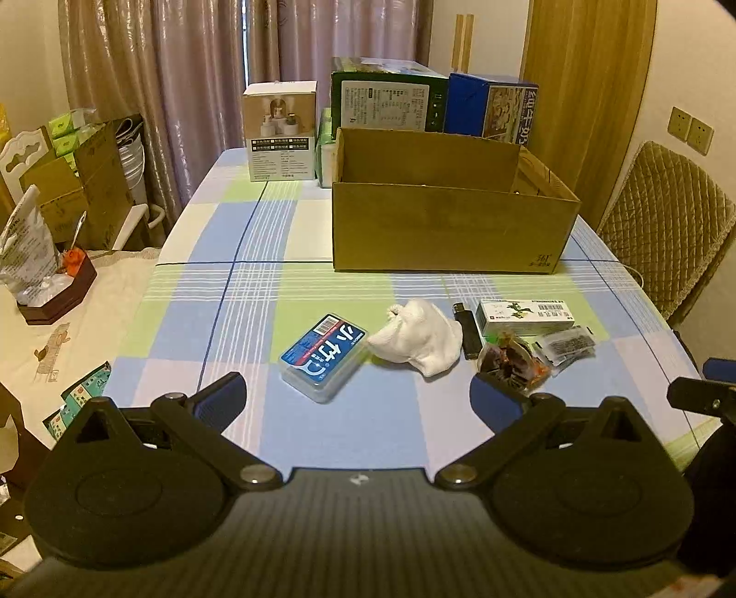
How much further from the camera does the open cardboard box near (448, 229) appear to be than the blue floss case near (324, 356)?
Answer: Approximately 98 mm.
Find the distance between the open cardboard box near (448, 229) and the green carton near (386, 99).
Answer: Approximately 281 mm.
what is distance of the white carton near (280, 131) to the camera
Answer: Approximately 576 mm.
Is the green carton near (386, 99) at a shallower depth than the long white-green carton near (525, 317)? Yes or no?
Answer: No.
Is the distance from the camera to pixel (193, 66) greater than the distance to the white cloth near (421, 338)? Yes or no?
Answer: Yes.
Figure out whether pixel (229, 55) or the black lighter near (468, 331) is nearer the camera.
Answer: The black lighter near (468, 331).
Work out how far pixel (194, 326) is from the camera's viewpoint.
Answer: Approximately 378 mm.
